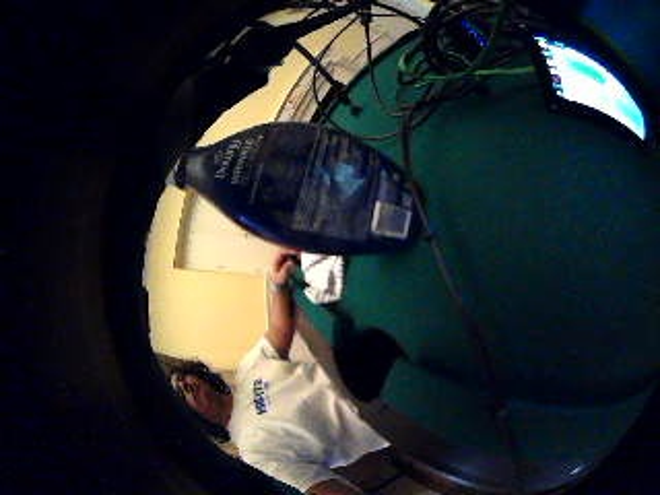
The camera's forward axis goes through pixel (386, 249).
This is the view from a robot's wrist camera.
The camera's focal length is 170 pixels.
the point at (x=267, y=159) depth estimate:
8.1 cm
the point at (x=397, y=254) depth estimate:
20.1 cm
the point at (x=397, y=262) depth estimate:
20.0 cm
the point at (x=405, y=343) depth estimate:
17.2 cm
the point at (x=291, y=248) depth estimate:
11.5 cm
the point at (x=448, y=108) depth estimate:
15.9 cm
